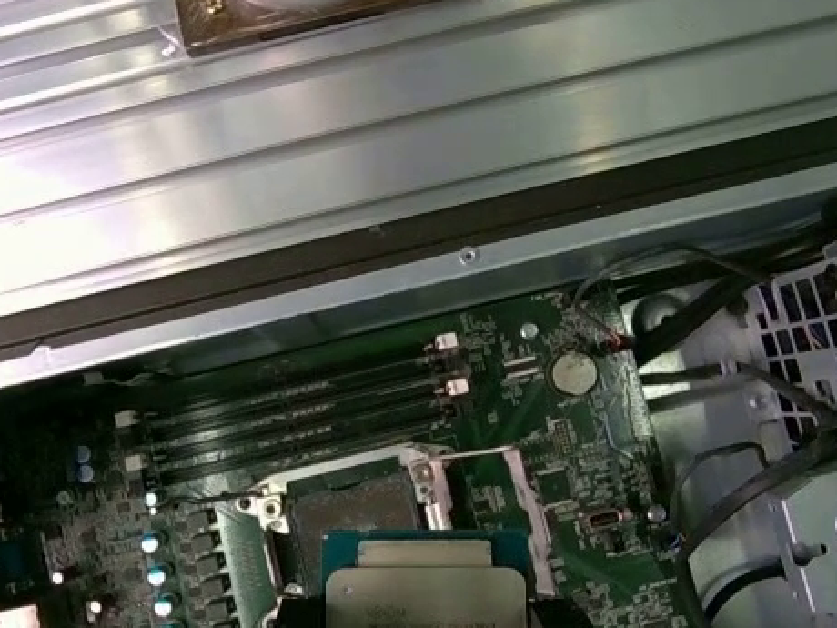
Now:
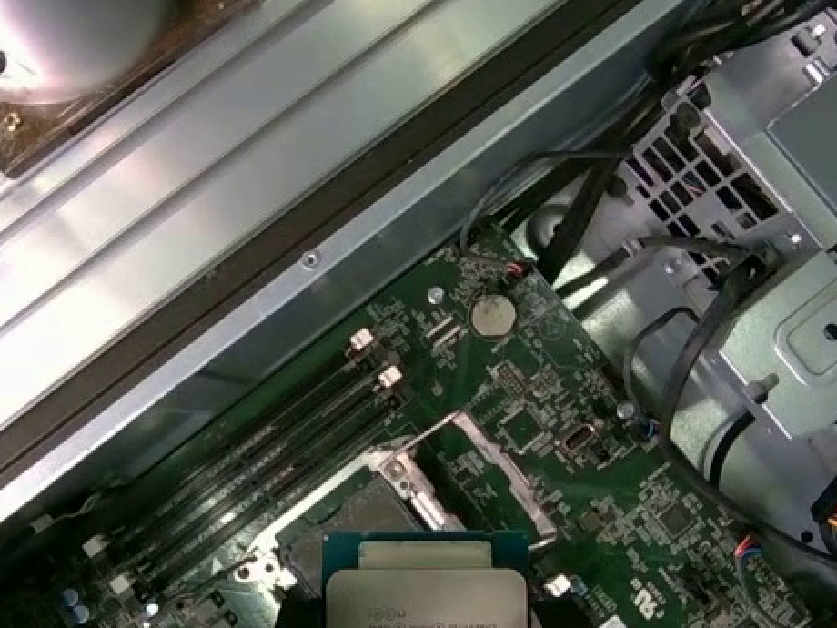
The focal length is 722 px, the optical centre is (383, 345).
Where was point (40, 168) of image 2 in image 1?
[219, 58]
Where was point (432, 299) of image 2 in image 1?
[524, 333]
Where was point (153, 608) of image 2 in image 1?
[152, 499]
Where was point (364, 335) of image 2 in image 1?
[451, 339]
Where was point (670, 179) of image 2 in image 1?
[796, 321]
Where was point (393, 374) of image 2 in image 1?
[461, 386]
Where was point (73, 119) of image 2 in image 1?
[268, 27]
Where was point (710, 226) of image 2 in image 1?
[814, 381]
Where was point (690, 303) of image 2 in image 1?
[762, 443]
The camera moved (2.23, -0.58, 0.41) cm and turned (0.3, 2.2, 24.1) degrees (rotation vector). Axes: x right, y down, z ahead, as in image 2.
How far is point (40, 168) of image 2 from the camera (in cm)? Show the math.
Match in image 1: (219, 58)
Lens distortion: small
With the camera's turn undone = (219, 58) rotated by (-0.3, -2.2, -24.1) degrees = (87, 157)
Disparity in x = 87 - 40 = 47 px
Pixels from centre = 87 - 383 = -296 px
Depth = (focal length * move right - pixels from centre * move ahead) / disparity = (722 * 2.23 - (-296) * 0.41) / 47 = (1610.06 - (-121.36)) / 47 = 1731.42 / 47 = 36.8 cm
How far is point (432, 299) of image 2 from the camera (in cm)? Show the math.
Match in image 1: (524, 333)
Lens distortion: small
With the camera's turn undone = (524, 333) rotated by (-0.3, -2.2, -24.1) degrees = (480, 286)
Disparity in x = 480 - 432 = 48 px
Pixels from centre = 480 - 383 = 97 px
Depth = (focal length * move right - pixels from centre * move ahead) / disparity = (722 * 2.23 - 97 * 0.41) / 48 = (1610.06 - 39.77) / 48 = 1570.29 / 48 = 32.7 cm
